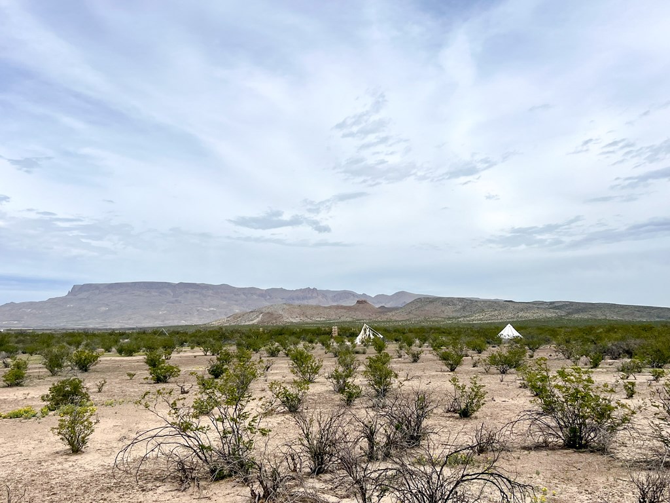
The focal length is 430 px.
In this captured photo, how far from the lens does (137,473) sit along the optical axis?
661 centimetres

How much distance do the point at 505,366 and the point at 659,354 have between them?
20.0 feet

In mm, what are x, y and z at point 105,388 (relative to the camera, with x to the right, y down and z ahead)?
(-8136, 4826, 15305)

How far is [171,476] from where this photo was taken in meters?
6.60

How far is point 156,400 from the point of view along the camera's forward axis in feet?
40.4

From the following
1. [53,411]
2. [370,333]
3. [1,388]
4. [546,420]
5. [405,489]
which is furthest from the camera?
[370,333]

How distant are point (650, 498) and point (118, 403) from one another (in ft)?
41.1

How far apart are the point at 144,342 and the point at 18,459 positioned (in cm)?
2767

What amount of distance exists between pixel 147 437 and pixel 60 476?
204 centimetres

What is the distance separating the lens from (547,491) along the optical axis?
5.75m

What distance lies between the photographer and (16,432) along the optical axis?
9.56 meters

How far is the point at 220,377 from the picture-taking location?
1697 centimetres

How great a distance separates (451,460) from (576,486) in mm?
1704

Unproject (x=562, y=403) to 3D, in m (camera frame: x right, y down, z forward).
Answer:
(4.11, 2.74, 7.82)

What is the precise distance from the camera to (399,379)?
15.9 metres

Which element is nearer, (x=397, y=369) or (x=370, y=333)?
(x=397, y=369)

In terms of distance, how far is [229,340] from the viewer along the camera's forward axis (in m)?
40.2

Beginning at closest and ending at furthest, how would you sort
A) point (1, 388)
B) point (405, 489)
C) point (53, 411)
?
point (405, 489) < point (53, 411) < point (1, 388)

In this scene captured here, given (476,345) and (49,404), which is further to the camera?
(476,345)

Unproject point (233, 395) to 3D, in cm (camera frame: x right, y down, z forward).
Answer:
(-178, 253, 758)

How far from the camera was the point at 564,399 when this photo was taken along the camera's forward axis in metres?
7.85

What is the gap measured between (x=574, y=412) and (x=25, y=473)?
9.28 m
